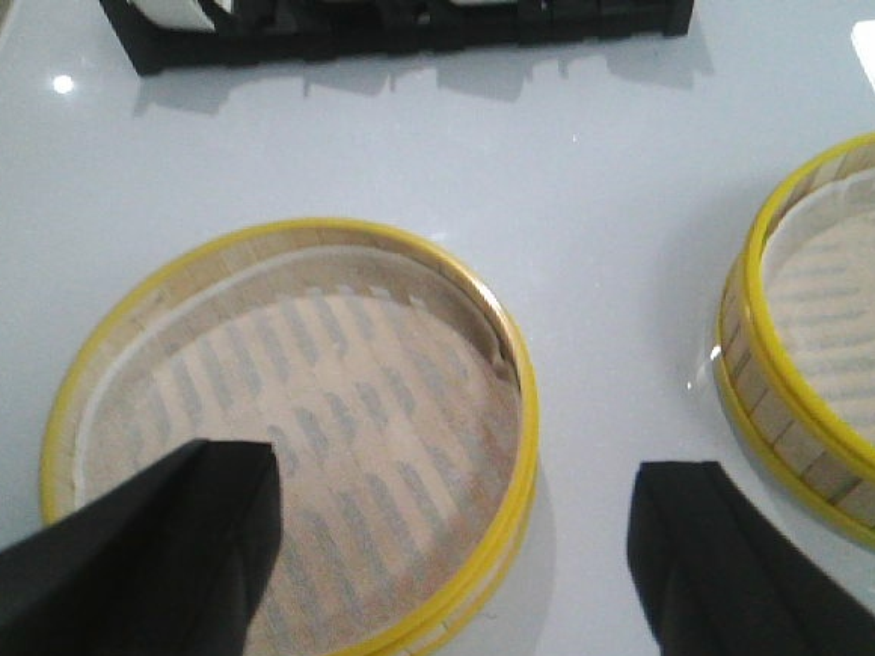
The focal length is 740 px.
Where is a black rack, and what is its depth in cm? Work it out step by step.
Location: (276, 29)
Endpoints: (118, 37), (625, 37)
Apparent size = 625 - 118 = 507 px
Actual size ≈ 35.4 cm
Depth = focal length × actual size / apparent size = 740 × 35.4 / 507 = 51.7 cm
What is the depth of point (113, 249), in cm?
46.1
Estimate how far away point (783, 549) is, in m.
0.088
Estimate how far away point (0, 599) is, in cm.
6.9
